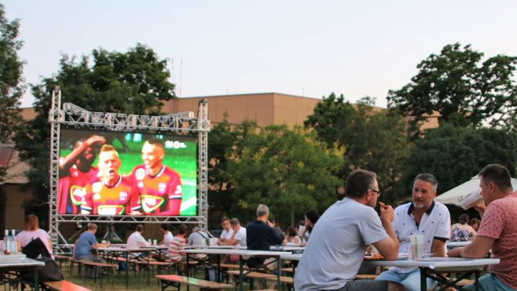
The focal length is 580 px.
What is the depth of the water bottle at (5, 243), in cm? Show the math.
Edges: (6, 229), (6, 254)
True span ~ 30.1 cm
Span in pixels = 254 - 229 = 25 px
Depth = focal length * true span / span in pixels = 580 * 30.1 / 25 = 698.3 cm
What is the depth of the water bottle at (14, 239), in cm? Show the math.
Edges: (14, 229), (14, 252)
True span ~ 28.4 cm
Span in pixels = 252 - 229 = 23 px
Depth = focal length * true span / span in pixels = 580 * 28.4 / 23 = 716.2 cm
